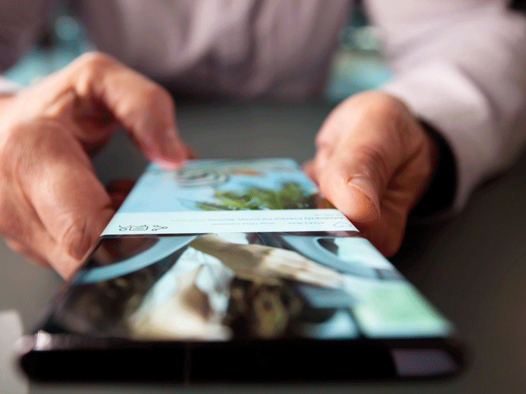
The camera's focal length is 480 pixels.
The distance between the camera and the partially unfolded phone comes out to 0.09 m.
